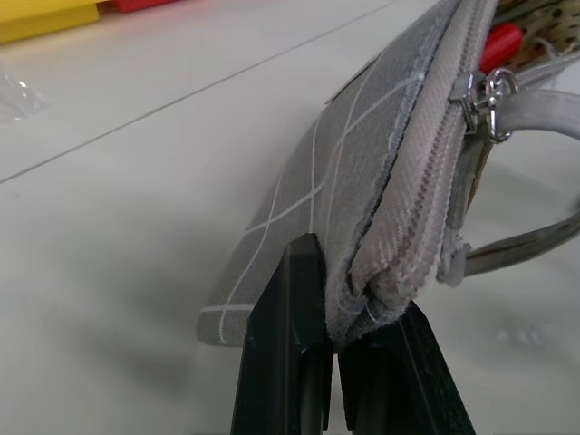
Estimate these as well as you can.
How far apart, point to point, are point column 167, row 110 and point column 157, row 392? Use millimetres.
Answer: About 196 millimetres.
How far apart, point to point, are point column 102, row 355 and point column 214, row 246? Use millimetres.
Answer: About 67 millimetres.
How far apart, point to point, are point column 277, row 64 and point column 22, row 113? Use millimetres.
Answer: About 197 millimetres.
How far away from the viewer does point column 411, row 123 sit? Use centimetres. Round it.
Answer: It's about 7 centimetres away.
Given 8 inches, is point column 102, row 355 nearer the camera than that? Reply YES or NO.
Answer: YES
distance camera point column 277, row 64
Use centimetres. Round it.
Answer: Point column 277, row 64 sits about 31 centimetres away.
